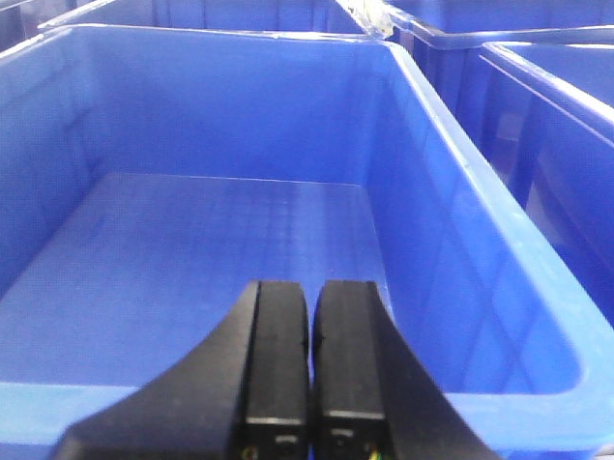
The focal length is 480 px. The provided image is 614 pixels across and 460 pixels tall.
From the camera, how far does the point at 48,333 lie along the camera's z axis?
1.100 ft

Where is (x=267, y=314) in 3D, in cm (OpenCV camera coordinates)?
(-0.9, 1.9, 10.6)

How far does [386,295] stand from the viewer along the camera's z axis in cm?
38.8

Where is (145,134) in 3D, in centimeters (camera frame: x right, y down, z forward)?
(-17.2, -10.1, 50.1)

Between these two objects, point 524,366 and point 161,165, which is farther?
point 161,165

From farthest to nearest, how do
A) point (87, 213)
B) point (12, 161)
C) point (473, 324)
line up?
point (87, 213) → point (12, 161) → point (473, 324)

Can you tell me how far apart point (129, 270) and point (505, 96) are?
383 mm

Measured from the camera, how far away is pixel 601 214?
327 millimetres

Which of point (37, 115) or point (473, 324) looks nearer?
point (473, 324)

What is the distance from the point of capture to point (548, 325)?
0.159 metres

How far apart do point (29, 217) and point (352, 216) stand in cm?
28.7

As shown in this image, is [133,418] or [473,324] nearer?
[133,418]

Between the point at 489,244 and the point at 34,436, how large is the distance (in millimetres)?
174

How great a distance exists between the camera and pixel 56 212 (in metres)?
0.428

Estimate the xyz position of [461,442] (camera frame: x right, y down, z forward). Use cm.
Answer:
(2.1, 2.9, 6.9)

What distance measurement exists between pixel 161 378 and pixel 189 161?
45.9cm

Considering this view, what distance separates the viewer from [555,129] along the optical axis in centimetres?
37.6

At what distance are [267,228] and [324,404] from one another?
379 millimetres

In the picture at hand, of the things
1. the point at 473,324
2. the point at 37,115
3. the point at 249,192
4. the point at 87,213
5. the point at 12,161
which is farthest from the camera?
the point at 249,192

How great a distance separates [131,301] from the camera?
36.5cm

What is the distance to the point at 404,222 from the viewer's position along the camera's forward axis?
35.1 centimetres

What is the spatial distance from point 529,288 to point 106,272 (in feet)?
1.072

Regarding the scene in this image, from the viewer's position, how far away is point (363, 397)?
8.2 cm
